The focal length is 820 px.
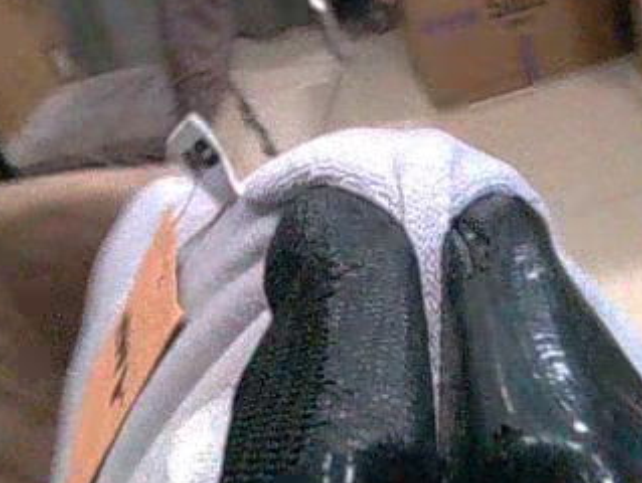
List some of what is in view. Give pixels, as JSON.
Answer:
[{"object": "orange tag", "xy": [121, 367]}, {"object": "small white label", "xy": [198, 155]}]

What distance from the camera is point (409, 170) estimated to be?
9.0cm

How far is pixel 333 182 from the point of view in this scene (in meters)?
0.091

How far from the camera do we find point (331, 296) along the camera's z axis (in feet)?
0.238

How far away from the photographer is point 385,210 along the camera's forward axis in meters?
0.087

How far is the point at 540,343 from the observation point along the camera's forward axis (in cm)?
6.7

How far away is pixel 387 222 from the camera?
3.35 inches

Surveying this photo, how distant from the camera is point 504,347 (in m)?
0.067
